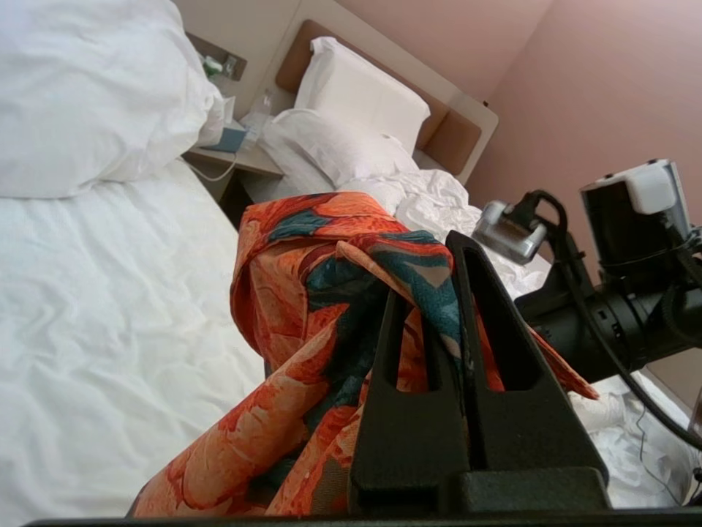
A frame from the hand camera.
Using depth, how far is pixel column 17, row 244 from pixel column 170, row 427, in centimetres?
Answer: Roughly 32.3 centimetres.
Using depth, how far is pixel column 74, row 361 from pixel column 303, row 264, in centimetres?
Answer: Roughly 51.6 centimetres.
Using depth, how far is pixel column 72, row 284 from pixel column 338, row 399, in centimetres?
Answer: Roughly 62.1 centimetres.
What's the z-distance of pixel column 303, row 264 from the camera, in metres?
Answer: Roughly 0.134 metres.
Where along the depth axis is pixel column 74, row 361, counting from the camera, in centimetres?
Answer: Roughly 54.8 centimetres.
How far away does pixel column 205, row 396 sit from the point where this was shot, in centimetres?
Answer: Estimated at 58.7 centimetres.
